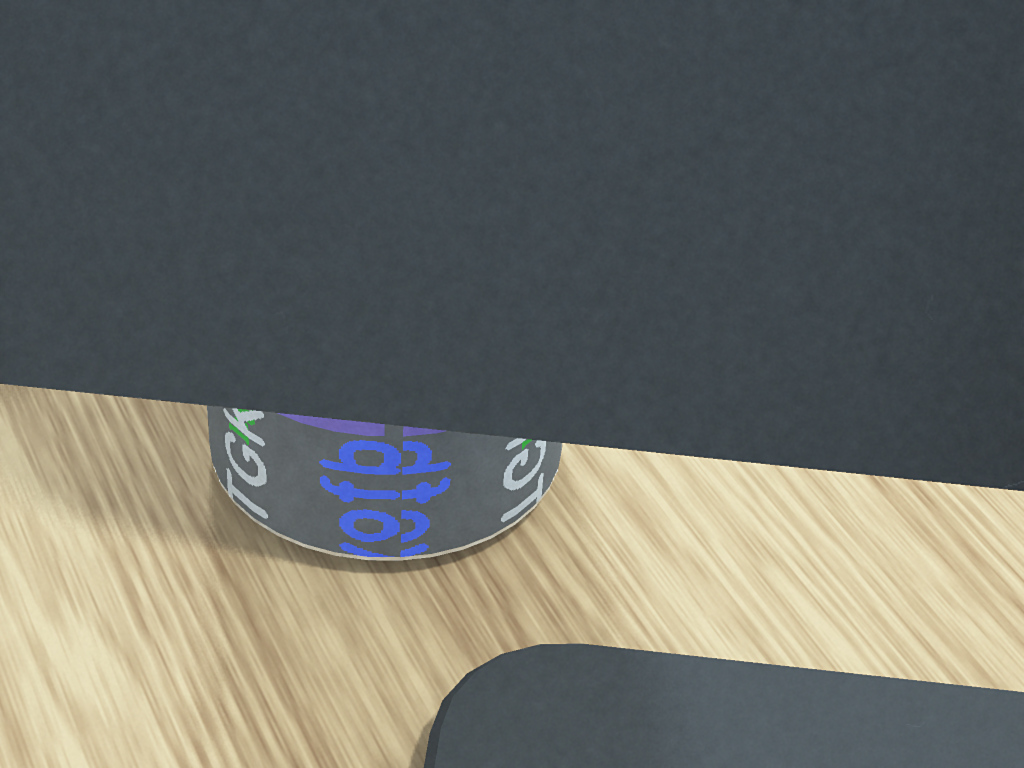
(1) How far back from the lens is the surface at (144,290)? In cm, please. Leave out the unit.
Solution: 20.6
(2) camera to the surface at (494,446) distance pls
In cm, please. Leave out the unit.
Solution: 37.1
(3) distance the surface at (144,290) and the surface at (494,446)
In cm, please. Leave out the unit.
Solution: 17.1
(4) At what distance from the camera does the surface at (851,725) appear? In cm, please. Leave out the unit.
Solution: 34.6
(5) Depth estimate for the surface at (971,698), please. In cm, please. Leave out the unit.
Solution: 35.2
